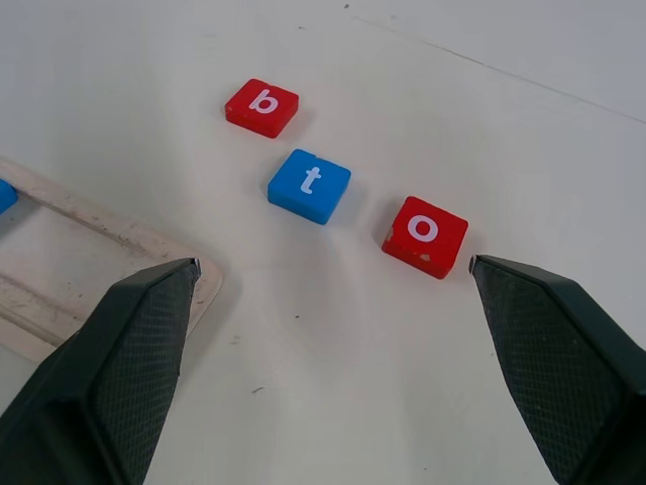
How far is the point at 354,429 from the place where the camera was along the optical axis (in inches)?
5.57

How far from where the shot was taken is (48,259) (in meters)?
0.165

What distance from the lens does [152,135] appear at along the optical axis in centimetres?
20.7

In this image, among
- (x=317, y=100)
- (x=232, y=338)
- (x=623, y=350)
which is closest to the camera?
(x=623, y=350)

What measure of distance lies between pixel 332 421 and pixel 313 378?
17mm

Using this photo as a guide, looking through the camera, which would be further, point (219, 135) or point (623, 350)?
point (219, 135)

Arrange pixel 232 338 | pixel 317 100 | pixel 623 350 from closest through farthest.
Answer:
pixel 623 350 < pixel 232 338 < pixel 317 100

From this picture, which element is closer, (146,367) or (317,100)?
(146,367)

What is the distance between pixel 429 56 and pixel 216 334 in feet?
0.768

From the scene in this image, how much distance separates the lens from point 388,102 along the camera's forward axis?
0.242 m

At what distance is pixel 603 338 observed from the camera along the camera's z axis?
0.206 feet

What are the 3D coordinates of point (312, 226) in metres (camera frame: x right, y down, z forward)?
(-0.002, -0.007, 0.183)

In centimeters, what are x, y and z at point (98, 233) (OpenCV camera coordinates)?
(-9.4, -0.4, 17.1)

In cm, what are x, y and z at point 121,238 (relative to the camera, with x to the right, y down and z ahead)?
(-8.4, -0.1, 17.0)

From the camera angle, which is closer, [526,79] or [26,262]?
[26,262]

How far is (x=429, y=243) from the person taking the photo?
6.73 inches

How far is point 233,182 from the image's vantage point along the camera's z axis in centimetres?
19.4

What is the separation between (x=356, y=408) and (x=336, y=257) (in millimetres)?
63

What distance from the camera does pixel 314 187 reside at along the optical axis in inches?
7.20

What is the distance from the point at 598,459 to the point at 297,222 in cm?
14.0

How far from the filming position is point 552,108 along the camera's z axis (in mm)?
256

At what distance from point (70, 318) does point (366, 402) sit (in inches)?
4.59

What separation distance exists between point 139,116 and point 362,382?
0.581ft
